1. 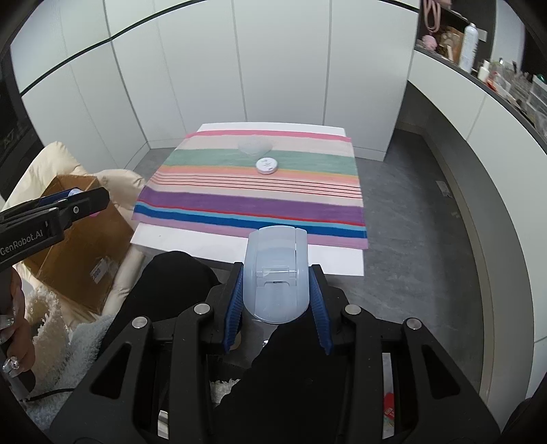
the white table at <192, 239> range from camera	17.4 inches
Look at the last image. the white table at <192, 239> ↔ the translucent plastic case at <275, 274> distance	14.9 inches
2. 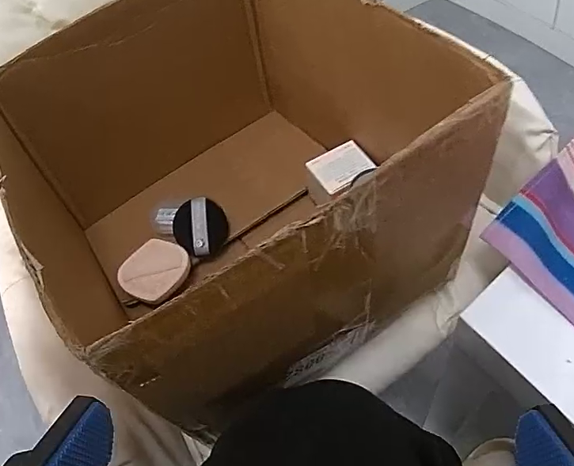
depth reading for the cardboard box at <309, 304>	10.2 inches
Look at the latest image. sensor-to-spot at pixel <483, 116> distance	9.7 inches
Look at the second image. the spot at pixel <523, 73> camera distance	45.1 inches
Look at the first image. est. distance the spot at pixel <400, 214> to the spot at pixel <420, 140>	39.5 inches
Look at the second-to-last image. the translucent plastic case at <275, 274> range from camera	4.4 inches
